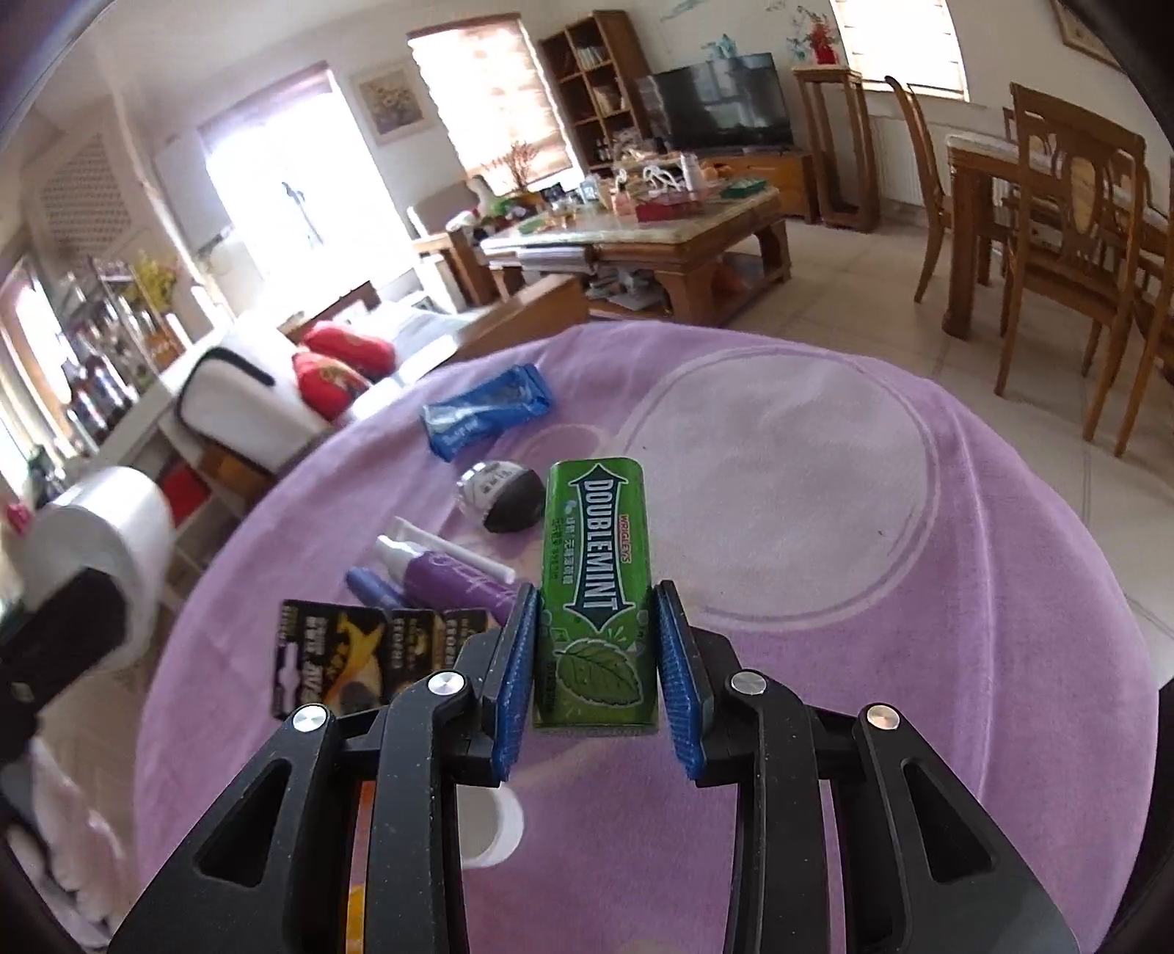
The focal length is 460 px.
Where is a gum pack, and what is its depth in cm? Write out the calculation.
Location: (596, 580)
Edge pixels: (540, 594), (651, 594)
Size in the image = 651 − 540 = 111 px
True size ≈ 2.7 cm
Depth = focal length × true size / size in the image = 460 × 2.7 / 111 = 11.2 cm
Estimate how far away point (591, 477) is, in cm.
12.8
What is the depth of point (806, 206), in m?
2.240
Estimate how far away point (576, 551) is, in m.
0.115
